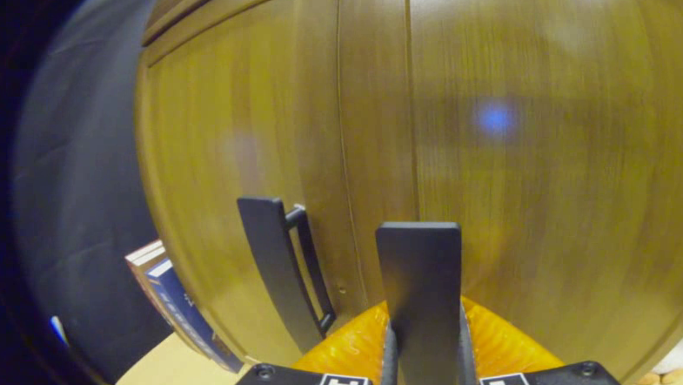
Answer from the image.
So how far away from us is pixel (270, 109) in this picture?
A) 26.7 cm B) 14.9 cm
B
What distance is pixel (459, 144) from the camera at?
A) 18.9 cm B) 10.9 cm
B
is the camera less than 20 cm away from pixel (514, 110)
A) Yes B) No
A
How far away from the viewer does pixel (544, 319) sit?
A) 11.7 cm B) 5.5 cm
A
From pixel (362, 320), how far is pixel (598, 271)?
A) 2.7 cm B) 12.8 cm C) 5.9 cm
B
